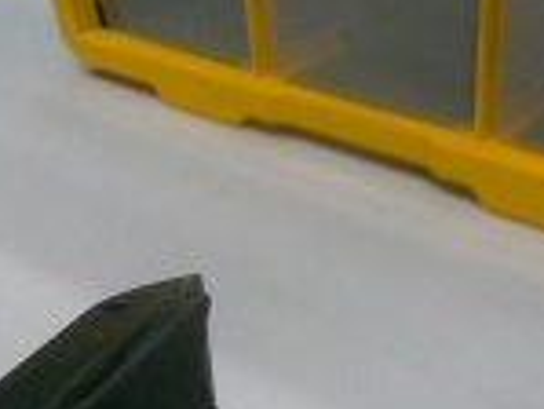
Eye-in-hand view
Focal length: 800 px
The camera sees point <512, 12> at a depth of 11.2 inches.
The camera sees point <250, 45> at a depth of 15.3 inches.
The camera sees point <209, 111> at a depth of 16.4 inches.
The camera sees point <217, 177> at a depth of 14.5 inches.
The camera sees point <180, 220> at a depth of 13.3 inches.
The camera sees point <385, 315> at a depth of 10.6 inches.
